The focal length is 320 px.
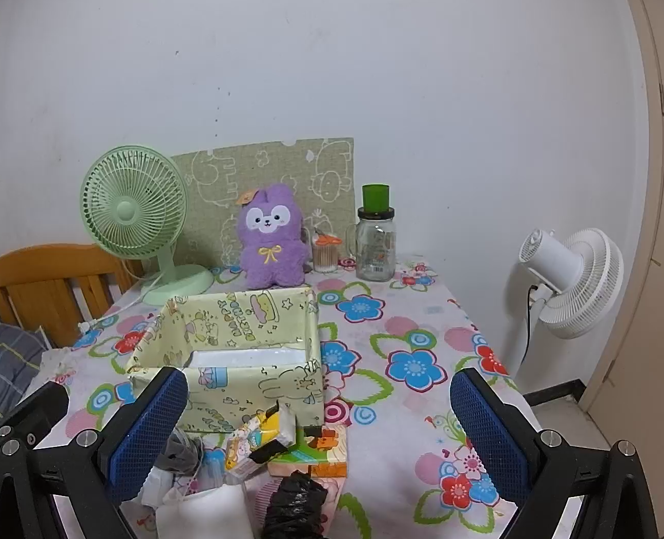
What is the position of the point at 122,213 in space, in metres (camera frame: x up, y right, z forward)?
(0.100, -0.357, 0.449)

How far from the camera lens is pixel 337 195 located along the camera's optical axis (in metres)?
0.702

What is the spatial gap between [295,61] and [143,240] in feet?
1.594

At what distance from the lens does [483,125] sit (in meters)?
0.647

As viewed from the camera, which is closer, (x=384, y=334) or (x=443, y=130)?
(x=384, y=334)

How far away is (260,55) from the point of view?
564 millimetres

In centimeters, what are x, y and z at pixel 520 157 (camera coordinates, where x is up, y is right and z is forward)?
(29.3, 49.0, 67.7)

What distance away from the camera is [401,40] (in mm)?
565

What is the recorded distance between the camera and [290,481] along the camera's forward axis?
0.207m

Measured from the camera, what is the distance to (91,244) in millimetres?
685

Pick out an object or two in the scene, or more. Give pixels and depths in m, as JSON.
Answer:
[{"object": "flowery table", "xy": [424, 339], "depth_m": 0.447}]

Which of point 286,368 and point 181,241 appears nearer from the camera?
point 286,368

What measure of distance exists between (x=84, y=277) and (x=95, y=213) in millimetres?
390

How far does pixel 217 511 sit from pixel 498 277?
0.854 metres

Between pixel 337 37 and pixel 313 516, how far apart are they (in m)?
0.793

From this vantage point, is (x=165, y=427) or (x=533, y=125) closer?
(x=165, y=427)

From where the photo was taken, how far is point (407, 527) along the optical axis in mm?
194

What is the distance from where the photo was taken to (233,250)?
73.8cm
